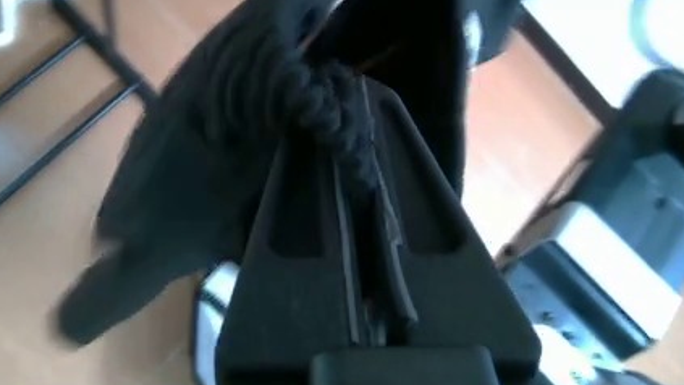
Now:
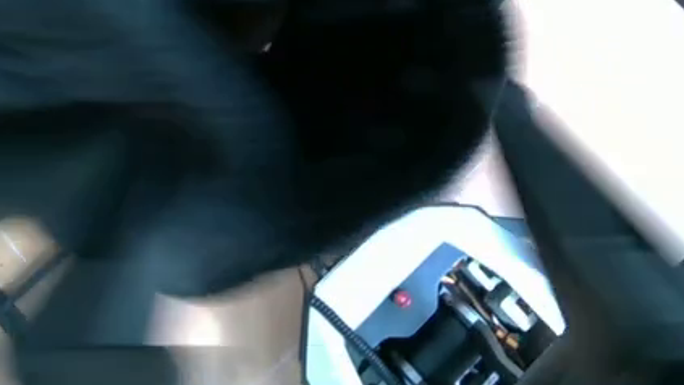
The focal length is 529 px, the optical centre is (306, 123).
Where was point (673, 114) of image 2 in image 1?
[508, 114]
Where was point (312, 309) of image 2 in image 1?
[202, 303]
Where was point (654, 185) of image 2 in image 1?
[494, 175]
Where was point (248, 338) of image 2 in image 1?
[131, 342]
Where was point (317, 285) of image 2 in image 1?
[208, 279]
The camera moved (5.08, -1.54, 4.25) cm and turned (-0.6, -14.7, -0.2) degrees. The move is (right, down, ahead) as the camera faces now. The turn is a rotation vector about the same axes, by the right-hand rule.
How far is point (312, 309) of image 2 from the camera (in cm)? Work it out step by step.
Match in image 1: (202, 303)
Lens distortion: small
Without the rotation = (202, 303) rotated by (0.6, 14.7, 0.2) degrees = (339, 294)
Shift in x = 339 − 312 = 27 px
Pixels from centre = 339 − 306 = 33 px
Depth = (focal length × move right − pixels from centre × move ahead) ÷ shift = (529 × 5.08 − 33 × 4.25) ÷ 27 = (2687.32 − 140.25) ÷ 27 = 2547.07 ÷ 27 = 94.3 cm
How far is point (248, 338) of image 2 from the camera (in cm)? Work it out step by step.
Match in image 1: (131, 342)
Lens distortion: small
Without the rotation = (131, 342) rotated by (0.6, 14.7, 0.2) degrees = (272, 325)
Shift in x = 272 − 248 = 24 px
Pixels from centre = 272 − 306 = -34 px
Depth = (focal length × move right − pixels from centre × move ahead) ÷ shift = (529 × 5.08 − (-34) × 4.25) ÷ 24 = (2687.32 − (-144.5)) ÷ 24 = 2831.82 ÷ 24 = 118.0 cm
